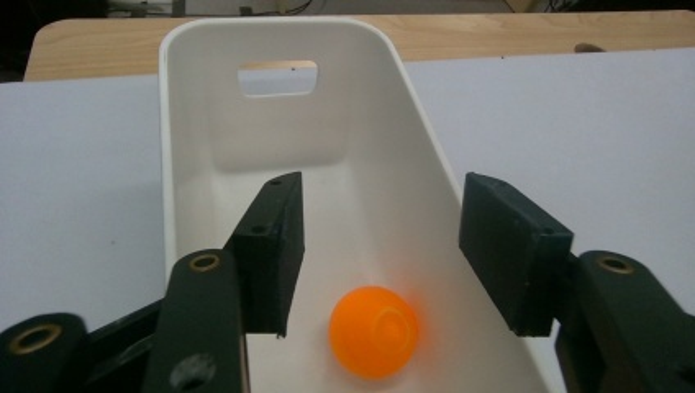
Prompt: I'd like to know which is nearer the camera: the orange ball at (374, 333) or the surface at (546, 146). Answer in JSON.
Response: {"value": "orange ball at (374, 333)"}

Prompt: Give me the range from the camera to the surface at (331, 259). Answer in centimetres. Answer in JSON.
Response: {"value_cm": 20.8}

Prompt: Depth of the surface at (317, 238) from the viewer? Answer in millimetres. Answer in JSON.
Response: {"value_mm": 214}

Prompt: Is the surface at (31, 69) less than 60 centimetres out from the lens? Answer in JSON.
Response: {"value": true}

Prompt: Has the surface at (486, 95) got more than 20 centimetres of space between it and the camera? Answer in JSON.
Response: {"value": true}

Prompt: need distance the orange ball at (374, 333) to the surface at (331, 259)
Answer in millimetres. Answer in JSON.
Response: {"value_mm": 52}

